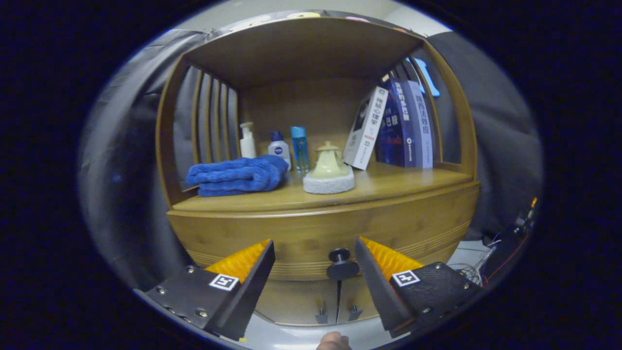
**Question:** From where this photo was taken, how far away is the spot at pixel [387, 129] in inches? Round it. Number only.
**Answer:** 15

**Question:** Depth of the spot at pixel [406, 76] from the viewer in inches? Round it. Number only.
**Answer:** 11

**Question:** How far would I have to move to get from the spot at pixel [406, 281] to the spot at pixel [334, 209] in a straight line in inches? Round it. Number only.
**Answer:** 5

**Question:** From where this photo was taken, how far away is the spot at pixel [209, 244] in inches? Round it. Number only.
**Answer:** 7

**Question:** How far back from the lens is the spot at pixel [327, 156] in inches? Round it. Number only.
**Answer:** 9

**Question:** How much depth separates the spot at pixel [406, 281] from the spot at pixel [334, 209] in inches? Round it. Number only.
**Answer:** 5

